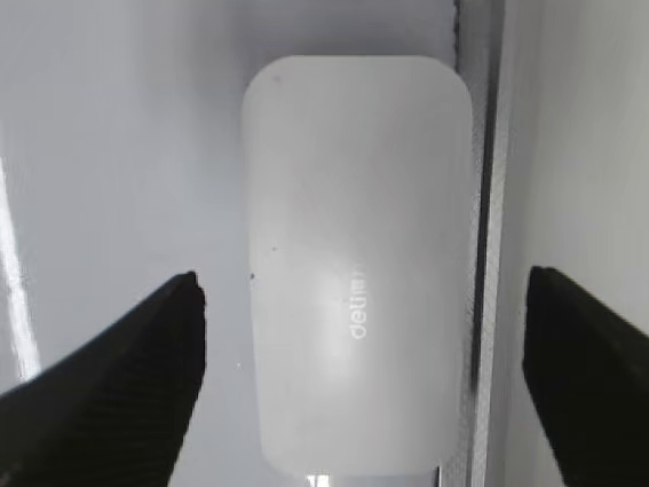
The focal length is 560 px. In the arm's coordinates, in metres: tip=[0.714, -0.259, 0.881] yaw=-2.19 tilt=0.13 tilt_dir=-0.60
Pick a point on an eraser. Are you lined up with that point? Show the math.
Eraser: pixel (357, 258)
Going straight down, the gripper lands at: (361, 238)
Error right in the image ≈ -0.002 m
Error up in the image ≈ -0.006 m
Image right, in the arm's axes = (cos(yaw), sin(yaw)) = (cos(-2.19), sin(-2.19)) = (-0.580, -0.814)
Image up, in the arm's axes = (-sin(yaw), cos(yaw)) = (0.814, -0.580)
Move = error right × image right + error up × image up = -0.002 × (-0.580, -0.814) + (-0.006) × (0.814, -0.580) = (-0.004, 0.005) m
Target = tip + move = (0.714, -0.259) + (-0.004, 0.005) = (0.710, -0.254) m
Length of the move = √((-0.004)² + 0.005²) = 0.006 m
Lined up (within 0.02 m)? 0.006 < 0.02, so yes
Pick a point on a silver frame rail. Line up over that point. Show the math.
Silver frame rail: pixel (487, 165)
Going straight down, the gripper lands at: (361, 238)
Error right in the image ≈ 0.043 m
Error up in the image ≈ 0.012 m
Image right, in the arm's axes = (cos(yaw), sin(yaw)) = (cos(-2.19), sin(-2.19)) = (-0.580, -0.814)
Image up, in the arm's axes = (-sin(yaw), cos(yaw)) = (0.814, -0.580)
Move = error right × image right + error up × image up = 0.043 × (-0.580, -0.814) + 0.012 × (0.814, -0.580) = (-0.015, -0.042) m
Target = tip + move = (0.714, -0.259) + (-0.015, -0.042) = (0.699, -0.301) m
Length of the move = √((-0.015)² + (-0.042)²) = 0.045 m
Lined up before the move (within 0.02 m)? 0.045 ≥ 0.02, so no
